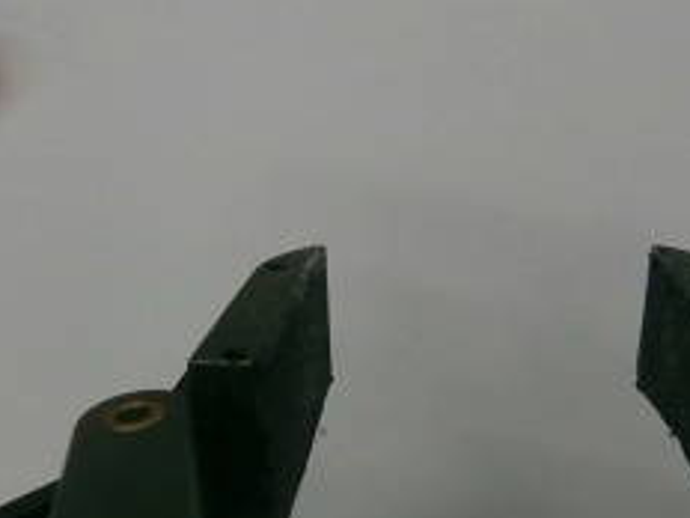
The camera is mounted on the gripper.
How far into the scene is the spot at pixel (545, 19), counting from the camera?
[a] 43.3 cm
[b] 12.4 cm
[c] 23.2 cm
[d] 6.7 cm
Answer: c
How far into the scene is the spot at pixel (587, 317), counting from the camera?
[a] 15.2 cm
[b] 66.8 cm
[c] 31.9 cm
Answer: a
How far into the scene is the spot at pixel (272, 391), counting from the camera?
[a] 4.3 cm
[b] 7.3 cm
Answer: b
